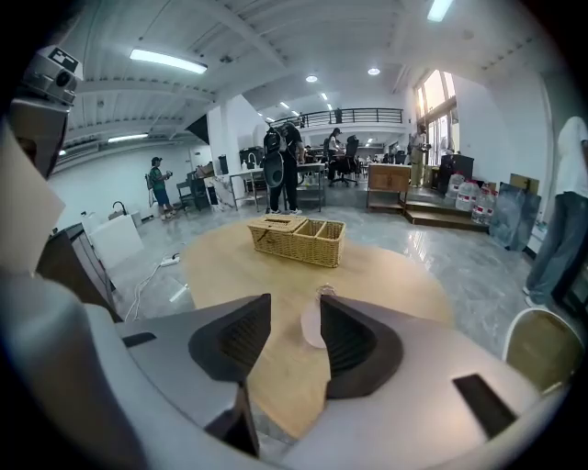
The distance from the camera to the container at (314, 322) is 0.236 m.
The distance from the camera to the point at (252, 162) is 2.684 m.
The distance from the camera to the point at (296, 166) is 1.998 m.
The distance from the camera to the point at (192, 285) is 0.361 m.
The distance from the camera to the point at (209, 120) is 2.953 m.
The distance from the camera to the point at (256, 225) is 0.468 m.
